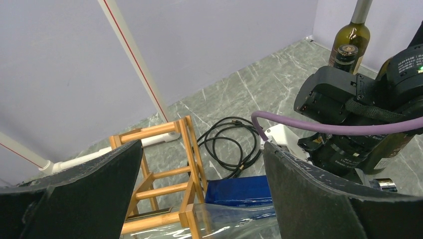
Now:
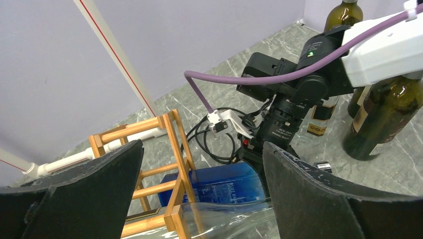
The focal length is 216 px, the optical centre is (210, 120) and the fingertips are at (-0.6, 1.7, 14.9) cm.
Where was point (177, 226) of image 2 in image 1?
[190, 223]
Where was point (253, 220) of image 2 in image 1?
[257, 225]
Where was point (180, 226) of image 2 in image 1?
[193, 223]
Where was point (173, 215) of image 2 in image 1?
[187, 212]
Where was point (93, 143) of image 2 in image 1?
[113, 143]
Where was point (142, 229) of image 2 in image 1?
[159, 224]
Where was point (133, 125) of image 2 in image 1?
[148, 129]
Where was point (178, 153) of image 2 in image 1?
[191, 157]
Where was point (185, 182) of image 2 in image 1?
[196, 184]
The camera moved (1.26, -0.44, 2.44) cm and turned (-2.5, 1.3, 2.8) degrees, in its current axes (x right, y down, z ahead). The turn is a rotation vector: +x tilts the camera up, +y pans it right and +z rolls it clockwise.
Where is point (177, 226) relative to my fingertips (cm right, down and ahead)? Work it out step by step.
Match in image 1: (190, 223)
Lens distortion: small
Without the rotation = (190, 223) rotated by (2.5, -1.3, -2.8) degrees = (190, 213)
Disparity in x = 190 - 177 = 13 px
Pixels from centre = 190 - 210 = -20 px
Depth = (focal length · move right - pixels from centre · move ahead) / disparity = (216 · 1.26 - (-20) · 2.44) / 13 = (272.16 - (-48.8)) / 13 = 320.96 / 13 = 24.7 cm
Right of the camera = (x - centre x) · depth / focal length = (177 - 210) · 24.7 / 216 = -3.8 cm
Down from the camera = (y - centre y) · depth / focal length = (226 - 120) · 24.7 / 216 = 12.1 cm
Offset = (right, down, depth) - fingertips = (-3.8, 12.1, 24.7) - (-0.6, 1.7, 14.9) = (-3.2, 10.4, 9.8) cm
Is that point where the fingertips would close? no
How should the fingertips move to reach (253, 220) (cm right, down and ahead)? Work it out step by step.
Match in image 1: (257, 225)
Lens distortion: small
Without the rotation = (257, 225) rotated by (2.5, -1.3, -2.8) degrees = (256, 211)
Disparity in y = 211 - 220 = -9 px, too small to triangulate
Depth ≈ 30.6 cm
Right of the camera = (x - centre x) · depth / focal length = (253 - 210) · 30.6 / 216 = 6.1 cm
Down from the camera = (y - centre y) · depth / focal length = (220 - 120) · 30.6 / 216 = 14.2 cm
Offset = (right, down, depth) - fingertips = (6.1, 14.2, 30.6) - (-0.6, 1.7, 14.9) = (6.7, 12.5, 15.7) cm
Is that point where the fingertips would close? no
